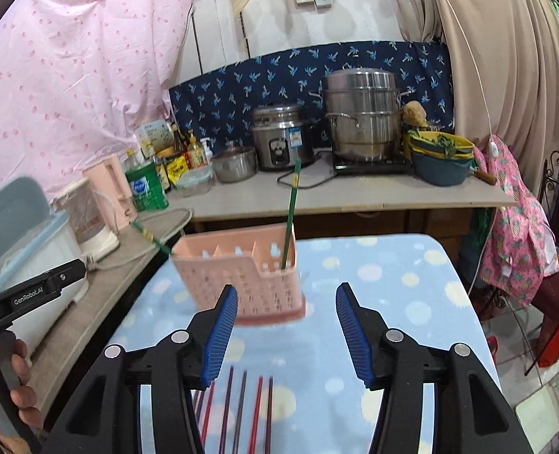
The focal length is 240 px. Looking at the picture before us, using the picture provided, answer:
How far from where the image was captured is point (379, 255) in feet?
1.524

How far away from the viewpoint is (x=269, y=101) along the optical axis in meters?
1.044

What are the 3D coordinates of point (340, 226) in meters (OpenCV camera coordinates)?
(0.193, -0.002, 0.748)

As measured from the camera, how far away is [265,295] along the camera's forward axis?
34.4cm

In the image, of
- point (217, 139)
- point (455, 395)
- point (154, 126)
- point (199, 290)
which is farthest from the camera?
point (217, 139)

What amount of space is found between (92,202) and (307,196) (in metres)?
0.663

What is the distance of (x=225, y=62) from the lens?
1048 mm

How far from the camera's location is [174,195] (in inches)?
37.31

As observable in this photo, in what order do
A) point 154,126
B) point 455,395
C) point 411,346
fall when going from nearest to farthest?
point 455,395, point 411,346, point 154,126

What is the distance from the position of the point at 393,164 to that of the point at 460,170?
0.240 metres

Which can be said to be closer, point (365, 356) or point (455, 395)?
point (455, 395)

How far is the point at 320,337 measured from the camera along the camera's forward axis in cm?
33.0

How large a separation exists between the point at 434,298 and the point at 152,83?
134.5 centimetres

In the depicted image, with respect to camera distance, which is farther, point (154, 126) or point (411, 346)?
point (154, 126)

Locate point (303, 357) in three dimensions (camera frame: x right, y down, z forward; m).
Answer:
(0.033, 0.187, 0.305)

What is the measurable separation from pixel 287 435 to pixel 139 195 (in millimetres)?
827

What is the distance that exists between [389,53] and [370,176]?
651 millimetres

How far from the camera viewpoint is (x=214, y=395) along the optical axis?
26.7cm

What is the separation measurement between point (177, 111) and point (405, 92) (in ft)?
3.818

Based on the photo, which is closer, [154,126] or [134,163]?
[134,163]

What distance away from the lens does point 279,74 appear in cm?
95.7

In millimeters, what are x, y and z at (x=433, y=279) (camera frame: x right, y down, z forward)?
(285, 97, 371)

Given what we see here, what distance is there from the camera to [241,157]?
891 millimetres
